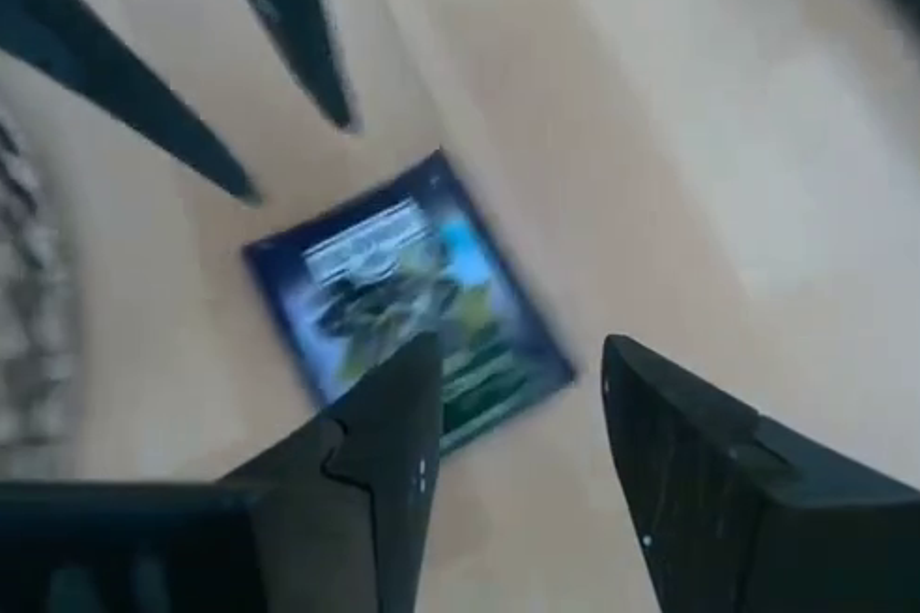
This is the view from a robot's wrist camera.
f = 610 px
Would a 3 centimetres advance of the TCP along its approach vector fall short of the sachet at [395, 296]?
Yes.

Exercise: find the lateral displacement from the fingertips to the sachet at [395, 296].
3.1 centimetres to the left.

